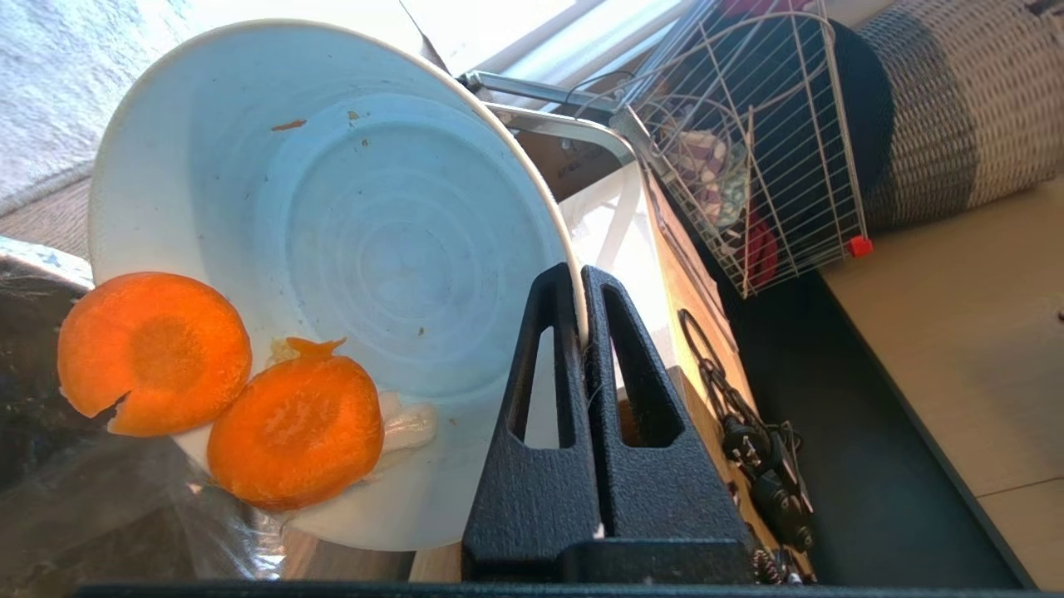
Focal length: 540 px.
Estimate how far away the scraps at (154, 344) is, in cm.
13.8
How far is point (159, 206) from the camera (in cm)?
13.5
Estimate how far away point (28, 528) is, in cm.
22.0
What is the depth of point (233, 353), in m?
0.14
